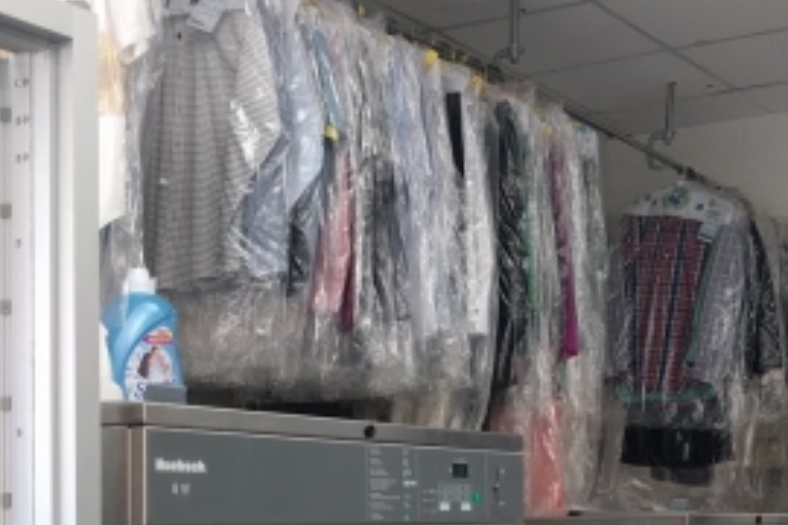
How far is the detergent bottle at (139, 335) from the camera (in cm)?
219.1
